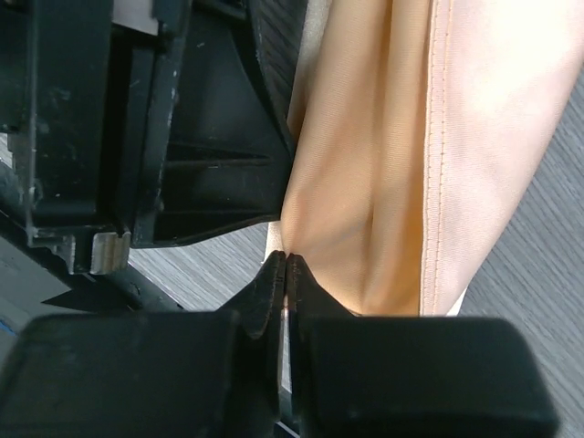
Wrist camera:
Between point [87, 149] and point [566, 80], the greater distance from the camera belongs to point [566, 80].
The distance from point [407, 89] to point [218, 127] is 2.6 inches.
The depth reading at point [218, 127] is 4.1 inches.
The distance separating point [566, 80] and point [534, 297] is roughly 4.2 inches.
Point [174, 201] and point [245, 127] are 1.2 inches apart.
